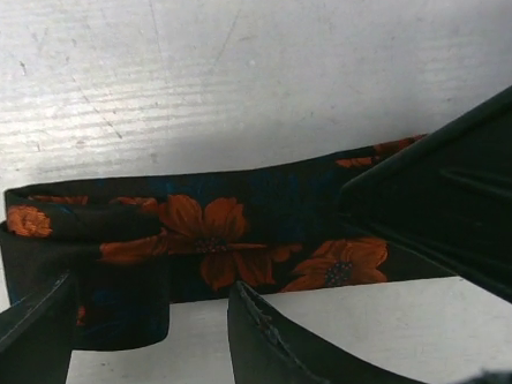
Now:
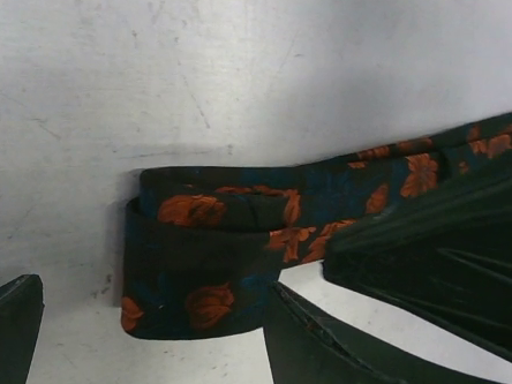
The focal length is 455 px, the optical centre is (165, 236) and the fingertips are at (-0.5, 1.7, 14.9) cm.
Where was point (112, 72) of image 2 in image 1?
[4, 101]
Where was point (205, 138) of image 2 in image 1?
[119, 150]
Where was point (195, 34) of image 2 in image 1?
[88, 48]
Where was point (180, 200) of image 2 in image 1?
[13, 211]
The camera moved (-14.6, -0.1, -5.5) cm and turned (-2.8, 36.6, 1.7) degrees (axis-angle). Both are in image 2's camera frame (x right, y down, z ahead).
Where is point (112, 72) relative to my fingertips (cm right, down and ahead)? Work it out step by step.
In image 1: (4, 101)
Lens distortion: small
Without the rotation = (4, 101) rotated by (2.8, -36.6, -1.7) degrees = (-535, -15)
Shift in x = -535 - 112 = -647 px
Pixels from centre = -535 - 165 = -700 px
Depth = (focal length * move right - pixels from centre * move ahead) / shift = (455 * (-14.6) - (-700) * (-5.5)) / (-647) = (-6643 - 3850) / (-647) = -10493 / (-647) = 16.2 cm
Right of the camera = (x - centre x) * depth / focal length = (112 - 165) * 16.2 / 455 = -1.9 cm
Down from the camera = (y - centre y) * depth / focal length = (72 - 236) * 16.2 / 455 = -5.8 cm
From the fingertips = (right, down, depth) - fingertips = (-1.9, -5.8, 16.2) - (-0.5, 1.7, 14.9) = (-1.4, -7.5, 1.3) cm
Between the fingers? no
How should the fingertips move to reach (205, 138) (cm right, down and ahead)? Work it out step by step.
In image 1: (119, 150)
Lens distortion: small
Without the rotation = (119, 150) rotated by (2.8, -36.6, -1.7) degrees = (-258, 99)
Shift in x = -258 - 205 = -463 px
Pixels from centre = -258 - 165 = -423 px
Depth = (focal length * move right - pixels from centre * move ahead) / shift = (455 * (-14.6) - (-423) * (-5.5)) / (-463) = (-6643 - 2326.5) / (-463) = -8969.5 / (-463) = 19.4 cm
Right of the camera = (x - centre x) * depth / focal length = (205 - 165) * 19.4 / 455 = 1.7 cm
Down from the camera = (y - centre y) * depth / focal length = (138 - 236) * 19.4 / 455 = -4.2 cm
From the fingertips = (right, down, depth) - fingertips = (1.7, -4.2, 19.4) - (-0.5, 1.7, 14.9) = (2.2, -5.9, 4.5) cm
Between the fingers? no
